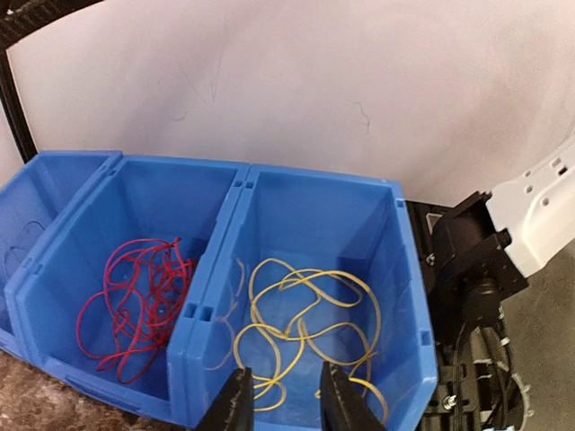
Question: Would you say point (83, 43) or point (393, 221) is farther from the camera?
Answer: Looks like point (83, 43).

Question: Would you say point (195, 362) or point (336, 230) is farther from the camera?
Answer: Looks like point (336, 230).

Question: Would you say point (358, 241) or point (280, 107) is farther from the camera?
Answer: Looks like point (280, 107).

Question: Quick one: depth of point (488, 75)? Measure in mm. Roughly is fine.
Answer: I'd say 304 mm.

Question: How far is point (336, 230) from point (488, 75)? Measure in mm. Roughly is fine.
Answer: I'd say 285 mm.

